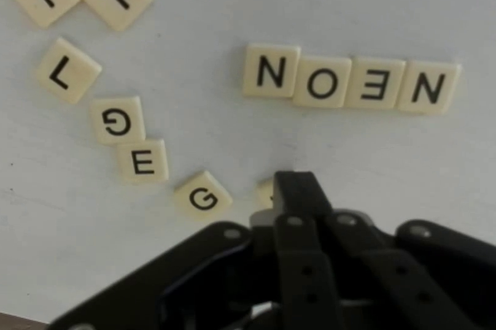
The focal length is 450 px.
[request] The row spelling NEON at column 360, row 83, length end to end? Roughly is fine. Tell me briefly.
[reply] The length of the row spelling NEON at column 360, row 83 is about 3 inches.
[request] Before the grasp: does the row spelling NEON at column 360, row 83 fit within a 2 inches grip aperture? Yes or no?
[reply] yes
